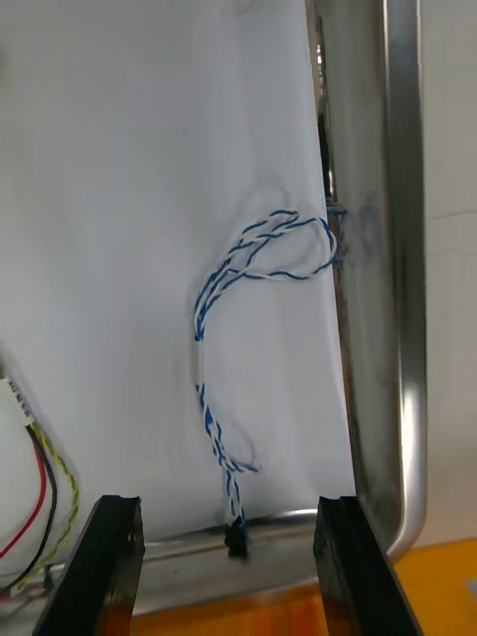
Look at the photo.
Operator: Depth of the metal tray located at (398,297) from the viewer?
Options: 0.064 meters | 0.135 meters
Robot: 0.135 meters
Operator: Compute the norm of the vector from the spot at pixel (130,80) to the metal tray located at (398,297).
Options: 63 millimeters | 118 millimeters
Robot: 118 millimeters
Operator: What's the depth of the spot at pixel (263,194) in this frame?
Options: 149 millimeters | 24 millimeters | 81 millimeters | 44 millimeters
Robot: 149 millimeters
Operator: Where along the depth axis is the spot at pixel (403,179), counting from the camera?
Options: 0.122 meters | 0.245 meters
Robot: 0.122 meters
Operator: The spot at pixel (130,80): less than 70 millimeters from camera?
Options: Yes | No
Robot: No
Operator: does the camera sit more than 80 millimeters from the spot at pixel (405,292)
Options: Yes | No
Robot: Yes
